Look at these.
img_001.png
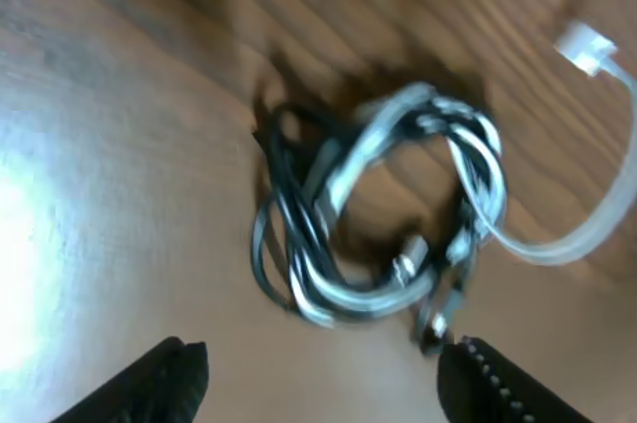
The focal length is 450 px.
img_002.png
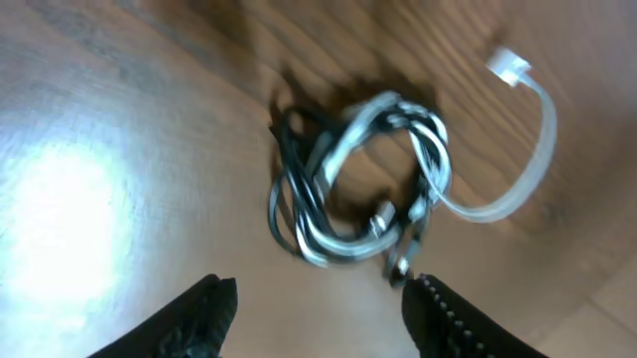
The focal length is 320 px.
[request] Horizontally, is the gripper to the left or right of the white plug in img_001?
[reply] Left.
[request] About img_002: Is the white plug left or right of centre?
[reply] Right.
